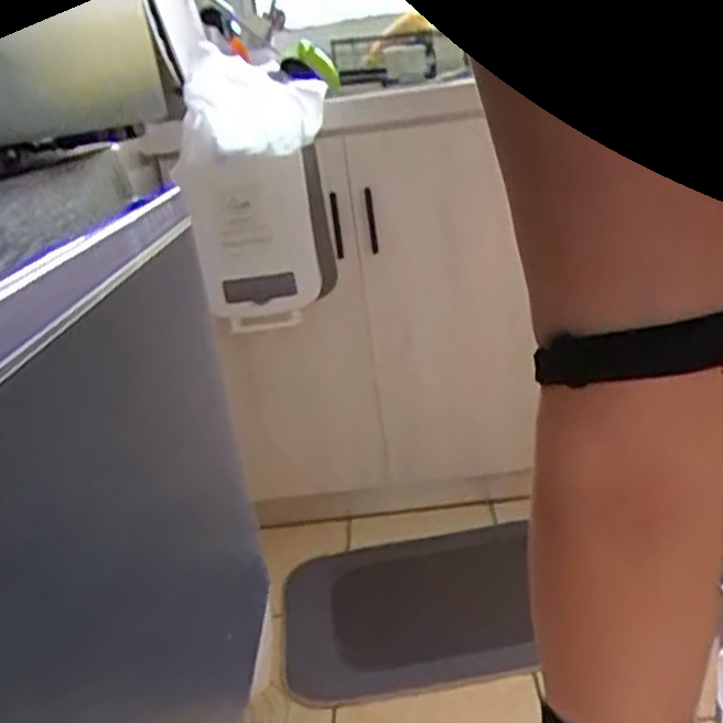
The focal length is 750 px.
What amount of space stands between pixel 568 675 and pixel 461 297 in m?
1.172

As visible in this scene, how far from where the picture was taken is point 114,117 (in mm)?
489

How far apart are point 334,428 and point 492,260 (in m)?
0.450

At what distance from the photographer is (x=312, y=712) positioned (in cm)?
117.9

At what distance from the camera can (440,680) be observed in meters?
1.228

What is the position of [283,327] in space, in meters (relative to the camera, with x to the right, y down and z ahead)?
(-0.137, -0.059, 1.319)

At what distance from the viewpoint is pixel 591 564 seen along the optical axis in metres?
0.319

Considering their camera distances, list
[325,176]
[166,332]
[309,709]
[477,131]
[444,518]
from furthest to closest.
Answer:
[444,518], [477,131], [325,176], [309,709], [166,332]

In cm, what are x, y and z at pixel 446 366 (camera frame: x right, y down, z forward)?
(17.1, 1.0, 149.8)

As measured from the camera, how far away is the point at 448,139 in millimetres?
1421

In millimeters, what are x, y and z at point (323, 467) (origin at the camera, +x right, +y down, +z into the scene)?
(-76, 214, 1508)

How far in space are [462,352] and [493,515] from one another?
36.9 cm

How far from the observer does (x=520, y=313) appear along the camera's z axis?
1481mm

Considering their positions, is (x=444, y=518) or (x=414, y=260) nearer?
(x=414, y=260)

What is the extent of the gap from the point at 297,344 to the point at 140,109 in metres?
0.847

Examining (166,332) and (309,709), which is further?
(309,709)

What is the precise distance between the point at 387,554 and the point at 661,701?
1.239 m

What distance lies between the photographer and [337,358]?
1.418 metres

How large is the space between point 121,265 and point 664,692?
0.300 metres

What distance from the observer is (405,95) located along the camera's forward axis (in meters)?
1.416

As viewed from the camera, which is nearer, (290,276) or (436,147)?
(290,276)

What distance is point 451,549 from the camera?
1.482m

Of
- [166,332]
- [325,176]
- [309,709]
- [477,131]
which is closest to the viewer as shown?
[166,332]
